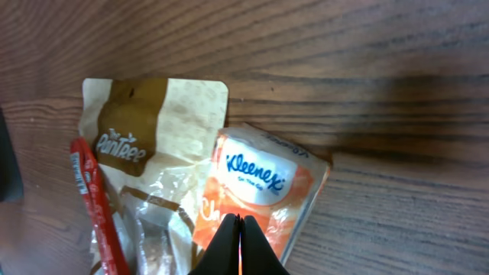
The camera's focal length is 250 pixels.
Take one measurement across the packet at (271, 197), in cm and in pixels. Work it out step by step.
True size ≈ 5.1 cm
Edges: (206, 182), (311, 207)
Apparent size = sqrt((311 - 206)^2 + (207 - 182)^2) = 108 px
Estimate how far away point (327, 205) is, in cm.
12.4
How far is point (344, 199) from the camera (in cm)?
11.9
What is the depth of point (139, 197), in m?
0.156
